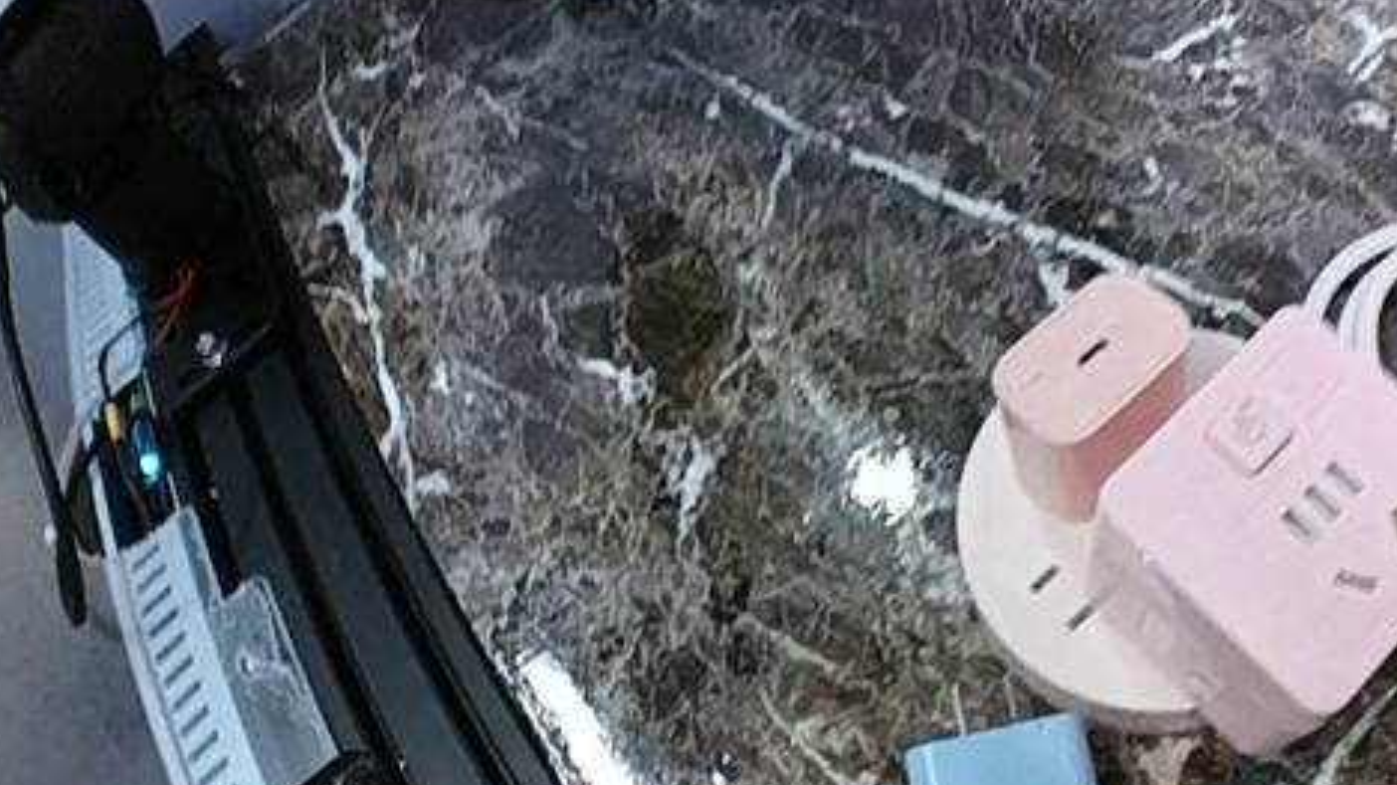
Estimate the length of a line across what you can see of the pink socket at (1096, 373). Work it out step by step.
True size ≈ 4.9 cm
Endpoints: (1019, 472), (1159, 294)
Size in the image = √((1159 − 1019)² + (472 − 294)²) = 226 px
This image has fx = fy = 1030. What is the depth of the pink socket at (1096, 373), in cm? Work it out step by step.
Depth = focal length × true size ÷ size in the image = 1030 × 4.9 ÷ 226 = 22.3 cm
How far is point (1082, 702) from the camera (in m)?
0.214
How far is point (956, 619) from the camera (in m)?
0.256
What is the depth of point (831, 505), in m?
0.283
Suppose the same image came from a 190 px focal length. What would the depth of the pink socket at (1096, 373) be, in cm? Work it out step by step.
Depth = focal length × true size ÷ size in the image = 190 × 4.9 ÷ 226 = 4.1 cm
